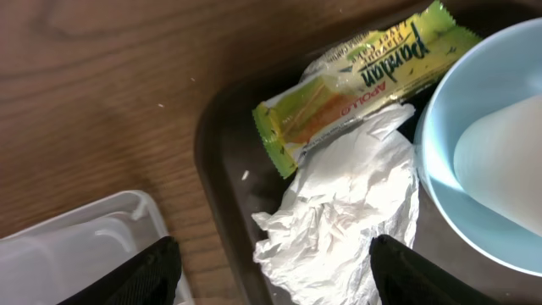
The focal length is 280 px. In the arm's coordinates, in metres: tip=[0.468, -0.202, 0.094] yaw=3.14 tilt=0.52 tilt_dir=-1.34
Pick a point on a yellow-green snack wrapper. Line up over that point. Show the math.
Yellow-green snack wrapper: at (378, 67)
Spot straight below the gripper: (285, 218)
Offset right in the image ≈ 0.057 m
Offset up in the image ≈ 0.091 m
Image right, in the arm's axes = (cos(yaw), sin(yaw)) = (cos(3.14), sin(3.14)) = (-1.000, 0.002)
Image up, in the arm's axes = (-sin(yaw), cos(yaw)) = (-0.002, -1.000)
Move = offset right × image right + offset up × image up = 0.057 × (-1.000, 0.002) + 0.091 × (-0.002, -1.000) = (-0.057, -0.091) m
New position = tip + move = (0.468, -0.202) + (-0.057, -0.091) = (0.411, -0.293) m
Distance to move = √((-0.057)² + (-0.091)²) = 0.107 m
Lined up before moving (within 0.02 m)? 0.107 ≥ 0.02, so no
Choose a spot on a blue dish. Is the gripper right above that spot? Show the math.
Blue dish: at (463, 102)
Spot straight below the gripper: (285, 218)
Offset right in the image ≈ 0.106 m
Offset up in the image ≈ 0.068 m
Image right, in the arm's axes = (cos(yaw), sin(yaw)) = (cos(3.14), sin(3.14)) = (-1.000, 0.002)
Image up, in the arm's axes = (-sin(yaw), cos(yaw)) = (-0.002, -1.000)
Move = offset right × image right + offset up × image up = 0.106 × (-1.000, 0.002) + 0.068 × (-0.002, -1.000) = (-0.106, -0.068) m
New position = tip + move = (0.468, -0.202) + (-0.106, -0.068) = (0.362, -0.270) m
Distance to move = √((-0.106)² + (-0.068)²) = 0.126 m
Lined up (within 0.02 m)? 0.126 ≥ 0.02, so no
